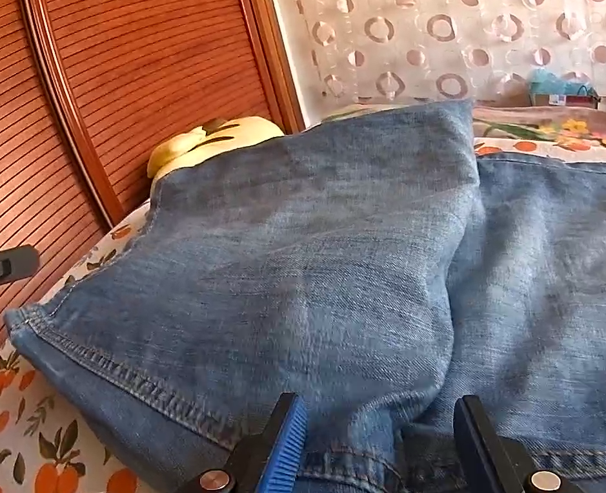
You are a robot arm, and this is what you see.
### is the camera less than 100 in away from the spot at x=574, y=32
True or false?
true

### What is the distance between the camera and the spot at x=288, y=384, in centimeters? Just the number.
12.7

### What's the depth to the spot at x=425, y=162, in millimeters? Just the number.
228

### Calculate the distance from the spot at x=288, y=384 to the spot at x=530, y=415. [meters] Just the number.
0.094

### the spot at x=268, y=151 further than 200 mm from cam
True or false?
true

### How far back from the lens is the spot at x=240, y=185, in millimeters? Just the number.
284

